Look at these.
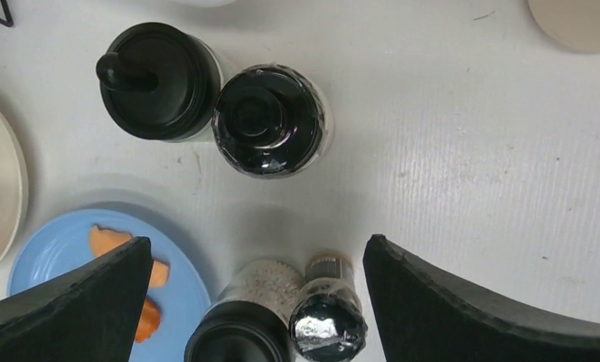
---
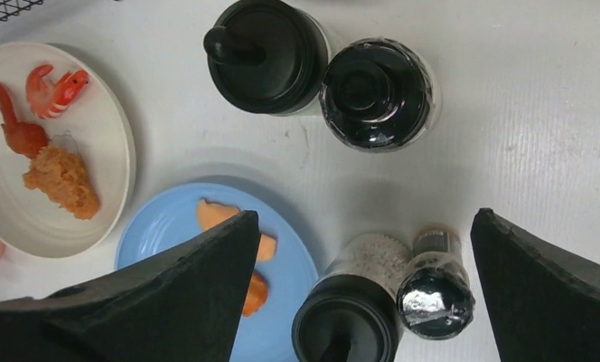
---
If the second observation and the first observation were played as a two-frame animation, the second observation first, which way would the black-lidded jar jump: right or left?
Left

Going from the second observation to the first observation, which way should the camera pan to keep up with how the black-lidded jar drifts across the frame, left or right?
Left

